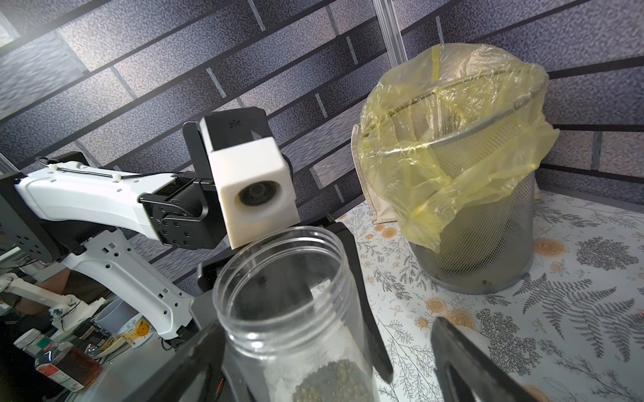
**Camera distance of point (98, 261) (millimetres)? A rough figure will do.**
Roughly 333 millimeters.

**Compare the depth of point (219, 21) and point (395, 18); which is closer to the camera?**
Point (219, 21).

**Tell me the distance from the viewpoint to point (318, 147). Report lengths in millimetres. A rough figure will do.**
Roughly 716 millimeters.

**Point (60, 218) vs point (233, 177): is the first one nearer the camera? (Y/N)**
N.

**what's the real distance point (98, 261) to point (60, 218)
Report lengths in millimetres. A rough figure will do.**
Roughly 78 millimeters.

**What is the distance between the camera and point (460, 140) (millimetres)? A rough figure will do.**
Roughly 240 millimeters.

